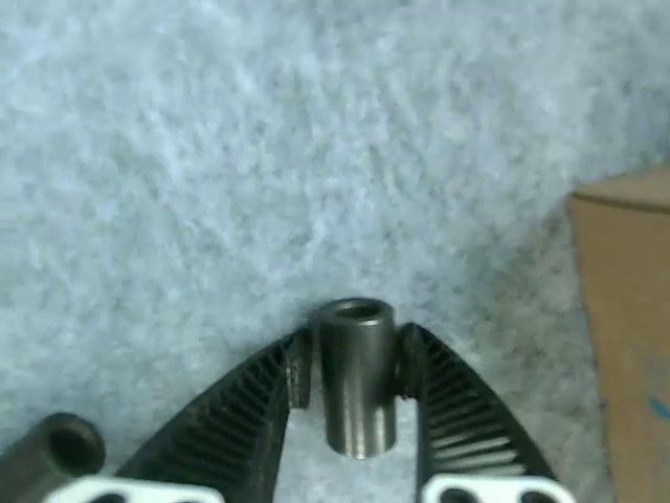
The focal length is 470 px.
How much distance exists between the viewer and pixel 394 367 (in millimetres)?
108

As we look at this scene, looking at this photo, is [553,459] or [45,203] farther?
[553,459]

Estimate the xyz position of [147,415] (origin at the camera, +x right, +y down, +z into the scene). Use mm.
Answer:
(-51, 42, 121)

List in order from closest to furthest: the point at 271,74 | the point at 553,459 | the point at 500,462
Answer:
the point at 500,462
the point at 271,74
the point at 553,459

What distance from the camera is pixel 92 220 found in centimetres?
10.8

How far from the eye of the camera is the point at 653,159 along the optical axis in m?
0.12

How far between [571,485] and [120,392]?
0.13 meters

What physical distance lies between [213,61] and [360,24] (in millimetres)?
33

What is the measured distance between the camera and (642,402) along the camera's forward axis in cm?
10.9

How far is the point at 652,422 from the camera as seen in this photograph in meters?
0.11

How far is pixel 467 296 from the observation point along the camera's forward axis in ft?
0.39

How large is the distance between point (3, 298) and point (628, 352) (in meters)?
0.15

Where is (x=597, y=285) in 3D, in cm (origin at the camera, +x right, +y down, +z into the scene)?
(6.0, 0.8, 11.4)

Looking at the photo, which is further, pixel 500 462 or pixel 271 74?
pixel 271 74

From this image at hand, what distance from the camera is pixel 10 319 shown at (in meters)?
0.11

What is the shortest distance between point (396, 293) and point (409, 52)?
0.06 meters

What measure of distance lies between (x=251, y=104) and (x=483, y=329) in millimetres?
79

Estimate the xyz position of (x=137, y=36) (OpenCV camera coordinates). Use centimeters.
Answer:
(-4.4, -4.6, 10.0)

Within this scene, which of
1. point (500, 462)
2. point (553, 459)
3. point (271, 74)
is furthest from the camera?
point (553, 459)

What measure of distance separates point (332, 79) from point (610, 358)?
0.10 metres

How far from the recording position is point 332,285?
0.12m

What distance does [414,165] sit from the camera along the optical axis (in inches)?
4.38

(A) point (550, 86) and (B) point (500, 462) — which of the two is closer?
(B) point (500, 462)
